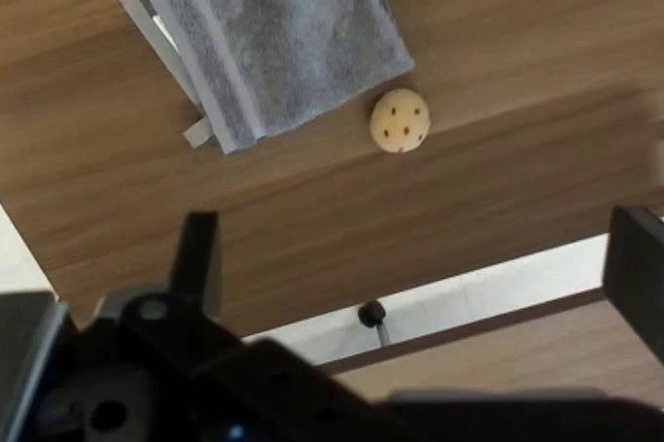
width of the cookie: 5.0 cm.
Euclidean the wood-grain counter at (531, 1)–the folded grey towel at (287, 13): 19.5 cm.
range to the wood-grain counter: 56.7 cm.
